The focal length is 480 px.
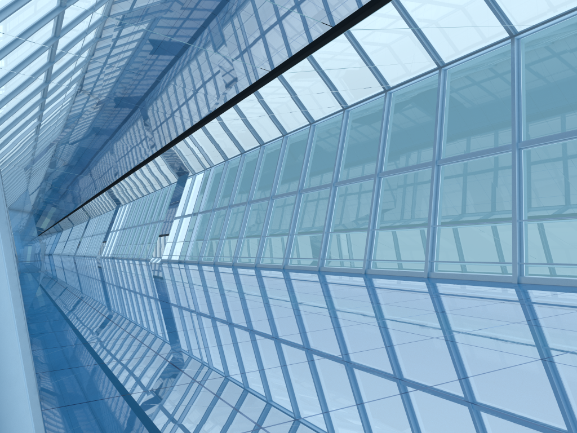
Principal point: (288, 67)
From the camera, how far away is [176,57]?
823cm

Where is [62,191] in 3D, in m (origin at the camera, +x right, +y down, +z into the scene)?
(-12.54, 6.87, 26.51)

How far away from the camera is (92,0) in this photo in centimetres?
682

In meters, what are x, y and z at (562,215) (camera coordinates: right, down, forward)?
(30.28, 16.26, 52.69)

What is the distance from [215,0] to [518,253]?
6.30m

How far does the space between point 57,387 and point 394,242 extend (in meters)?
44.4

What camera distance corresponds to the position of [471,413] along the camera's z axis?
2.27 metres

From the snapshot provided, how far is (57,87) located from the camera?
1050cm

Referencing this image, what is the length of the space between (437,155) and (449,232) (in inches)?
1660

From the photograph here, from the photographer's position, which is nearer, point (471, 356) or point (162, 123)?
point (471, 356)

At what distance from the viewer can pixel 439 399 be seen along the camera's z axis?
2476 mm

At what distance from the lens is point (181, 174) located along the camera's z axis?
24.8 metres

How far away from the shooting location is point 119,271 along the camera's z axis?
674 inches

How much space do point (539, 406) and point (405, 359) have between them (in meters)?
1.11

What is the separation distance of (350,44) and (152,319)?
460cm

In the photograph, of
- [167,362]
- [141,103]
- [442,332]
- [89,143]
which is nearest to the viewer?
[167,362]

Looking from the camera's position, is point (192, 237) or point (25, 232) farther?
point (192, 237)

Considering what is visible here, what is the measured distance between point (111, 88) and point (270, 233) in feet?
95.2

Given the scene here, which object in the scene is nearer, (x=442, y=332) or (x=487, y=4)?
(x=442, y=332)

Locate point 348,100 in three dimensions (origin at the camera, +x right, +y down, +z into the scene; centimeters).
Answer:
(163, 88, 1296)

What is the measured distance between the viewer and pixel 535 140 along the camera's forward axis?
8.31 metres

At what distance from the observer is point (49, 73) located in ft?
32.0

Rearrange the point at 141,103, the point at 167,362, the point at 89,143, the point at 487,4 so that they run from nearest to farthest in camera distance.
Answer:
the point at 167,362, the point at 487,4, the point at 141,103, the point at 89,143
